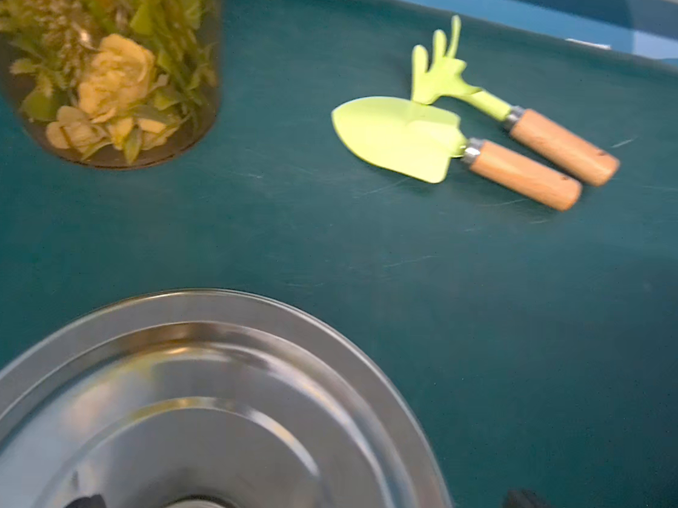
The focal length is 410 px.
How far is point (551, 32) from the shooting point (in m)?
0.43

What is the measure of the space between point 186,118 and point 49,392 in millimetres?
163

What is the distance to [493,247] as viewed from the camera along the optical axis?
0.29 metres

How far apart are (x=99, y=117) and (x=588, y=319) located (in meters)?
0.32

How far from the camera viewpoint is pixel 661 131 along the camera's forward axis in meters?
0.38

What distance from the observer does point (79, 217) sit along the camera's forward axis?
233 mm

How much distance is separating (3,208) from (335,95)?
23.4cm

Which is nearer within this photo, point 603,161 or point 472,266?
point 472,266

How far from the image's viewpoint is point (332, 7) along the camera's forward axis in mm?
364

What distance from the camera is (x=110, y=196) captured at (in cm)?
24.3

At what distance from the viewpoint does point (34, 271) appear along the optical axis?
0.705ft

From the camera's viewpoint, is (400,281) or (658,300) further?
(658,300)

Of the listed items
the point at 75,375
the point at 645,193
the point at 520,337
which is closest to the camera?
the point at 75,375

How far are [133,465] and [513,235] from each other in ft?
0.87

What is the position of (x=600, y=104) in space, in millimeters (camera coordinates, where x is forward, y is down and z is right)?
(381, -125, 229)

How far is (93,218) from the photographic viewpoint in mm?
235

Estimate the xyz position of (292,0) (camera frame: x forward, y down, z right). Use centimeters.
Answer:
(35.6, -20.9, -4.3)

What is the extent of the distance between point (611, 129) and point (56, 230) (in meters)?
0.43

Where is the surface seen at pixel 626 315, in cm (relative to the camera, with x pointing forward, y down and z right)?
(28.9, 3.8, 19.1)

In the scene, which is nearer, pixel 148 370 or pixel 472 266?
pixel 148 370

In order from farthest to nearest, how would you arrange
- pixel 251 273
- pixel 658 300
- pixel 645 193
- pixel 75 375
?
pixel 645 193 → pixel 658 300 → pixel 251 273 → pixel 75 375

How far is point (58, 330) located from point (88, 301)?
0.02 metres

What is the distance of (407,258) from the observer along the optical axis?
271 mm
